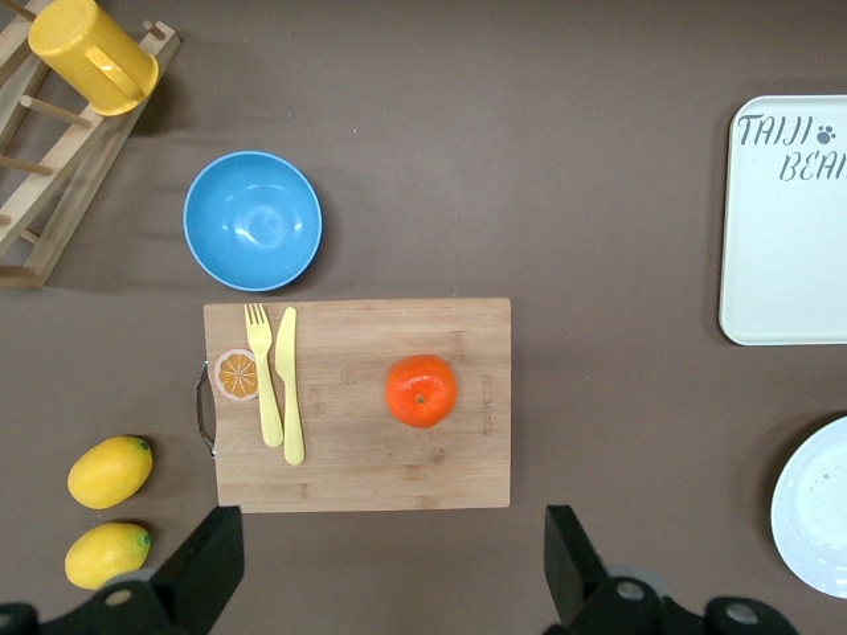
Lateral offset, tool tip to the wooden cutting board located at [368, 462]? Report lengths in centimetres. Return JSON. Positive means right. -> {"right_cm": -5.6}
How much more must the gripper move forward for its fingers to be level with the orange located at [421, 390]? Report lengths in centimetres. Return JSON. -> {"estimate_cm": 33.4}
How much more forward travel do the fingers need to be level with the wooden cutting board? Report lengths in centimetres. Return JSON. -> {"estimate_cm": 39.6}
